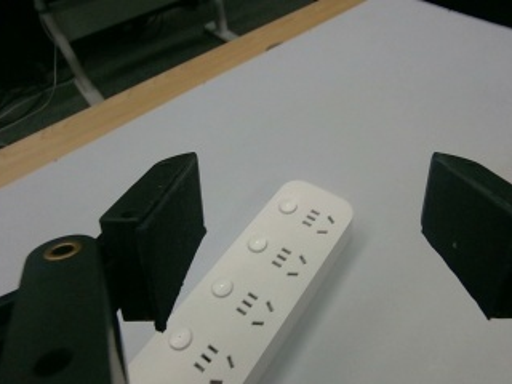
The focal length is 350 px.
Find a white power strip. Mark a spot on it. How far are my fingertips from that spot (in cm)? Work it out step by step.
Where the fingertips would meet: pixel (305, 177), depth ≈ 10.8 cm
White power strip: pixel (260, 288), depth ≈ 24.6 cm
Forward = object depth - fingertip depth = 24.6 - 10.8 = 13.8 cm
Right of the fingertips ≈ -2.6 cm
Down from the fingertips ≈ 7.3 cm
Distance = √(forward² + right² + down²) = √(13.8² + (-2.6)² + 7.3²) = 15.8 cm
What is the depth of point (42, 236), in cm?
32.5
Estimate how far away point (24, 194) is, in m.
0.36
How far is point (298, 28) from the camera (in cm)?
59.0
